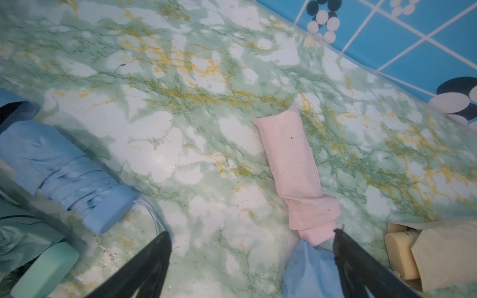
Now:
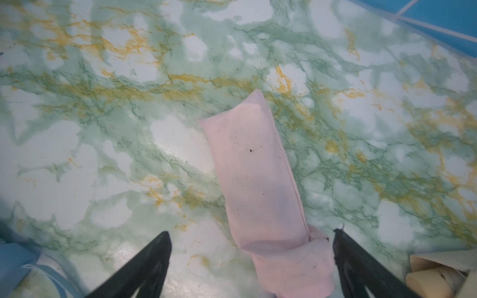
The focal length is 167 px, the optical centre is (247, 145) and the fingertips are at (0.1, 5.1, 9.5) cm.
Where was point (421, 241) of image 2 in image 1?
[395, 215]
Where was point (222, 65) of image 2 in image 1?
[267, 88]
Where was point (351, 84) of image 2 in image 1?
[348, 110]
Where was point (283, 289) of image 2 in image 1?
[307, 227]
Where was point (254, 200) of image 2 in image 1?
[293, 166]
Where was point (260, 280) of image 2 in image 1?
[291, 222]
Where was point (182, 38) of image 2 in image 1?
[242, 69]
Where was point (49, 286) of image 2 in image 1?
[143, 220]
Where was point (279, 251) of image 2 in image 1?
[306, 198]
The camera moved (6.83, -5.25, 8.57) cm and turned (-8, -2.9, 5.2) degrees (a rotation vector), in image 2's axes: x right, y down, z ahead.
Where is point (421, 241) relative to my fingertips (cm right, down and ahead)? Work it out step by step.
In image 1: (395, 215)
Lens distortion: small
Corrected for the turn = (395, 215) rotated by (8, 2.9, -5.2) degrees = (409, 178)
Disparity in y = 178 - 241 = -63 px
Pixels from centre = 178 - 145 = 33 px
Depth = (focal length · move down - pixels from centre · move ahead) / disparity = (167 · (-5.25) - 33 · 8.57) / (-63) = (-876.75 - 282.81) / (-63) = -1159.56 / (-63) = 18.4 cm
Right of the camera ≈ 19.3 cm
Down from the camera ≈ 9.9 cm
From the fingertips = (right, down, depth) - fingertips = (19.3, 9.9, 18.4) - (0.1, 5.1, 9.5) = (19.2, 4.8, 8.9) cm
Would the fingertips close on that exact spot? no
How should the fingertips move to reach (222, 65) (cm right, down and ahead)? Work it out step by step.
In image 1: (267, 88)
Lens distortion: small
Corrected for the turn = (267, 88) rotated by (8, 2.9, -5.2) degrees = (270, 58)
Disparity in x = 270 - 222 = 48 px
Pixels from centre = 270 - 247 = 23 px
Depth = (focal length · move right - pixels from centre · move ahead) / disparity = (167 · 6.83 - 23 · 8.57) / 48 = (1140.61 - 197.11) / 48 = 943.5 / 48 = 19.7 cm
Right of the camera ≈ -2.9 cm
Down from the camera ≈ -8.8 cm
From the fingertips = (right, down, depth) - fingertips = (-2.9, -8.8, 19.7) - (0.1, 5.1, 9.5) = (-3.0, -13.9, 10.2) cm
Would the fingertips close on that exact spot? no
